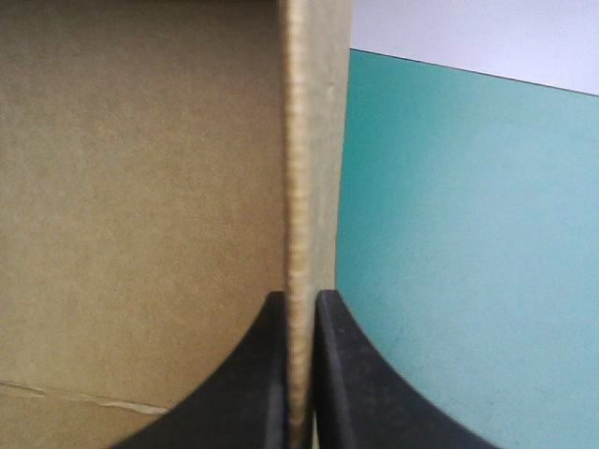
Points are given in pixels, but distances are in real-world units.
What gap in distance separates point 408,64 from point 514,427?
0.378 m

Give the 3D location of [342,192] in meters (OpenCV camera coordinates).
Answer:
(0.044, -0.011, 0.462)

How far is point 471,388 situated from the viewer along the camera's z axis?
1.163 feet

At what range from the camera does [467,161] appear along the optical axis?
454 mm

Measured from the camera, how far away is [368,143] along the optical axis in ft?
1.597

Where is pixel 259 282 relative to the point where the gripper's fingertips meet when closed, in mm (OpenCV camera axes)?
(-17, 0, 64)

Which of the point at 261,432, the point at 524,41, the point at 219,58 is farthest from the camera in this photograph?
the point at 524,41

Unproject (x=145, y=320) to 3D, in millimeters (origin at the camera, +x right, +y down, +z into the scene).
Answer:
(-64, 49, 194)

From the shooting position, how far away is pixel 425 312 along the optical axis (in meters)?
0.389

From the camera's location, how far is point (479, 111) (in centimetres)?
48.1

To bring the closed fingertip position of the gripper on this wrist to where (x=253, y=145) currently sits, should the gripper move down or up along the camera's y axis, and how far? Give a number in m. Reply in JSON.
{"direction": "up", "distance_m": 0.054}

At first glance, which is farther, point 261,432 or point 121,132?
point 121,132

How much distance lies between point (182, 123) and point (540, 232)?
345 millimetres

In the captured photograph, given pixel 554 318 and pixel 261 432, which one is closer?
pixel 261 432

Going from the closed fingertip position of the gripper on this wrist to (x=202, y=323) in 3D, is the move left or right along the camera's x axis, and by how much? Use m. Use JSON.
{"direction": "left", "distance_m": 0.041}

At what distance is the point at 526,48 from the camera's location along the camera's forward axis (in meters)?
0.509

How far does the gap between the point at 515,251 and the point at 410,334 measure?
0.116 metres

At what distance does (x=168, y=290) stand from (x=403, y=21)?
19.24 inches

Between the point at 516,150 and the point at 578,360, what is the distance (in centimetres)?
19.7

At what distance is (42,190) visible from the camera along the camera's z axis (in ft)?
0.621

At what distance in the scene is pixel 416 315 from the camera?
38.9 cm

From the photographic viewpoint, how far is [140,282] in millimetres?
192

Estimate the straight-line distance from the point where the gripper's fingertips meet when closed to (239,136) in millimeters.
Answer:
81

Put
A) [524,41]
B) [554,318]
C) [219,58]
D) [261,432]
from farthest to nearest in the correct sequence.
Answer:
1. [524,41]
2. [554,318]
3. [219,58]
4. [261,432]

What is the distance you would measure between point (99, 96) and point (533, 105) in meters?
0.434

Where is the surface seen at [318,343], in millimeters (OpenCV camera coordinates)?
(4, 30, 99)

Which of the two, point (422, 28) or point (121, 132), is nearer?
point (121, 132)
